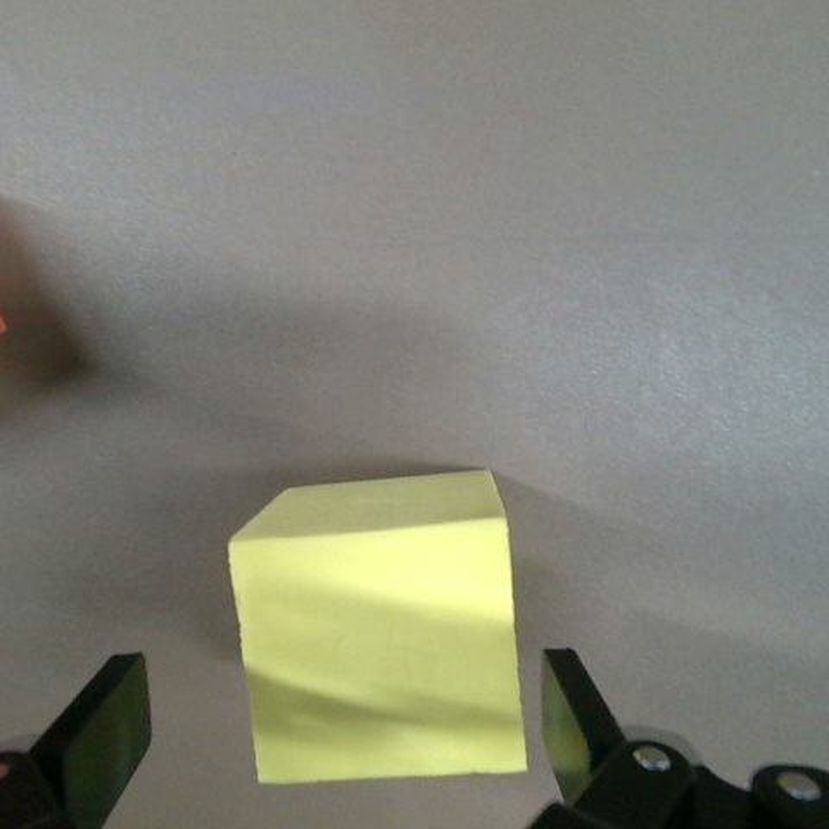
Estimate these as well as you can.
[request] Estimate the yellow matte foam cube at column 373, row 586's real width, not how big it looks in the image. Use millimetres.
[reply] 60 millimeters
